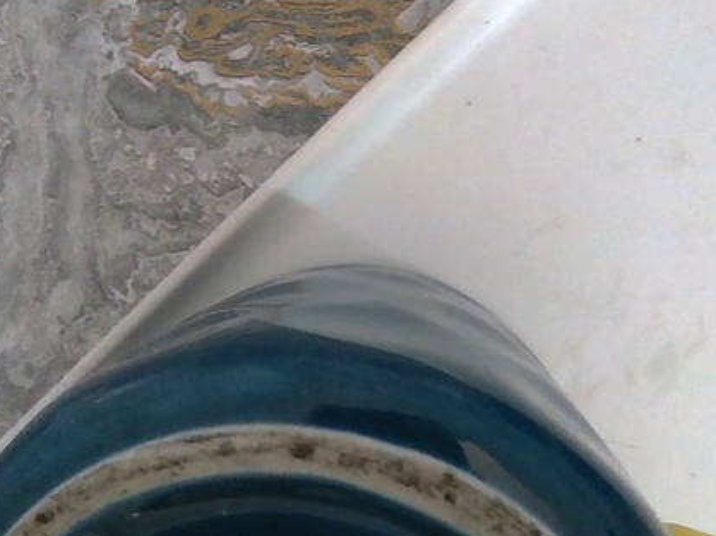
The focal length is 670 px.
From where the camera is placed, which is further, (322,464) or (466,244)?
(466,244)

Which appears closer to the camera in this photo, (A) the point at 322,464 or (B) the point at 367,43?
(A) the point at 322,464

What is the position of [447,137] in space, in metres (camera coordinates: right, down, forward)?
(0.018, -0.026, 0.139)

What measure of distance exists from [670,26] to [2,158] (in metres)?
0.142

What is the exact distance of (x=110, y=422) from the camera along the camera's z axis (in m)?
0.058

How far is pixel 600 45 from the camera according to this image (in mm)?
137

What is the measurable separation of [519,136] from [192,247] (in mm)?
72

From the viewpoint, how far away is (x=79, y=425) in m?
0.059

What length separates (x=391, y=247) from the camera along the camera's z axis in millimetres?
140

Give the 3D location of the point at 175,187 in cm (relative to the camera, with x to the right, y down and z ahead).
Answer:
(-4.0, -1.8, 14.6)

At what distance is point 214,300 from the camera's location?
0.143 meters

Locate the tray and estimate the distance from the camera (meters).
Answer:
(668, 158), 0.137 meters

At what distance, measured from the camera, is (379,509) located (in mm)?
56

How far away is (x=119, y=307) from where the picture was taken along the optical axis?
0.484 feet

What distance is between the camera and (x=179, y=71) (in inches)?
5.73
